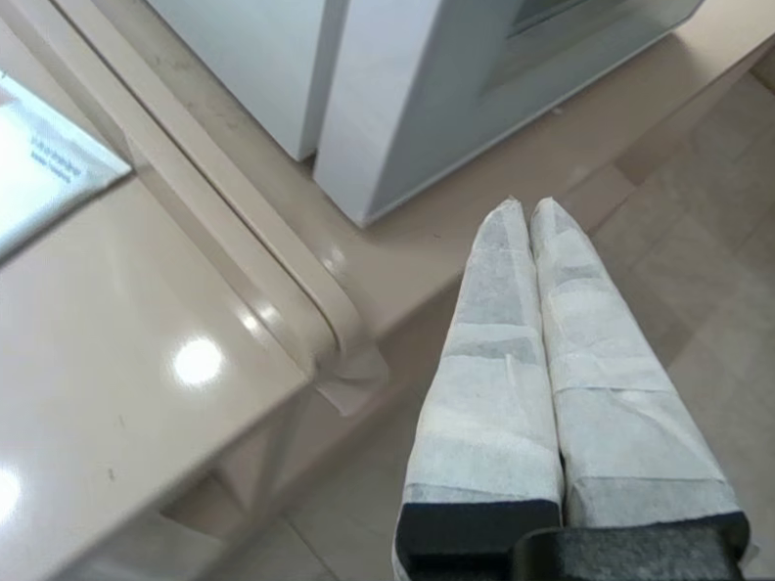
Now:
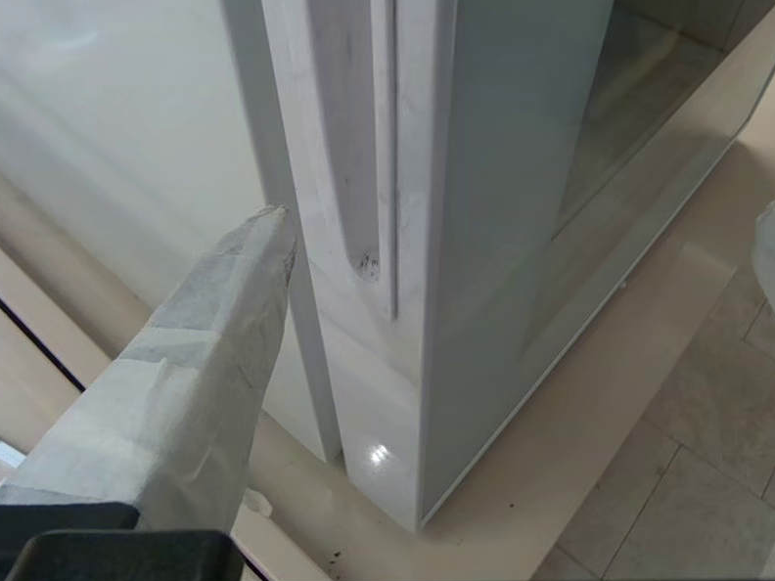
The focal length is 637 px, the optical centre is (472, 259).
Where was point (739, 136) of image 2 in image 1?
[675, 29]
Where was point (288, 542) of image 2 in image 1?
[261, 199]
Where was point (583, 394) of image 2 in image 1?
[507, 178]
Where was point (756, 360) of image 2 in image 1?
[635, 288]
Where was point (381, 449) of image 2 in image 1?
[360, 126]
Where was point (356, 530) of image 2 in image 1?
[310, 219]
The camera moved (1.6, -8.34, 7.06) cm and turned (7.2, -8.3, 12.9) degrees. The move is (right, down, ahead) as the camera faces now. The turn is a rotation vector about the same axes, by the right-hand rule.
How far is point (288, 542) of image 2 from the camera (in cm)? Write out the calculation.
In image 1: (261, 199)
Lens distortion: small
With the camera's turn undone = (261, 199) rotated by (-7.2, 8.3, -12.9) degrees = (360, 316)
Shift in y = 316 - 542 = -226 px
Pixels from centre = 316 - 259 = 57 px
Depth = (focal length · move down - pixels from centre · move ahead) / shift = (637 · (-8.34) - 57 · 7.06) / (-226) = (-5312.58 - 402.42) / (-226) = -5715 / (-226) = 25.3 cm
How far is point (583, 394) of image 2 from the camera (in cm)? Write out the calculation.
In image 1: (507, 178)
Lens distortion: small
With the camera's turn undone = (507, 178) rotated by (-7.2, 8.3, -12.9) degrees = (589, 241)
Shift in y = 241 - 394 = -153 px
Pixels from centre = 241 - 259 = -18 px
Depth = (focal length · move down - pixels from centre · move ahead) / shift = (637 · (-8.34) - (-18) · 7.06) / (-153) = (-5312.58 - (-127.08)) / (-153) = -5185.5 / (-153) = 33.9 cm
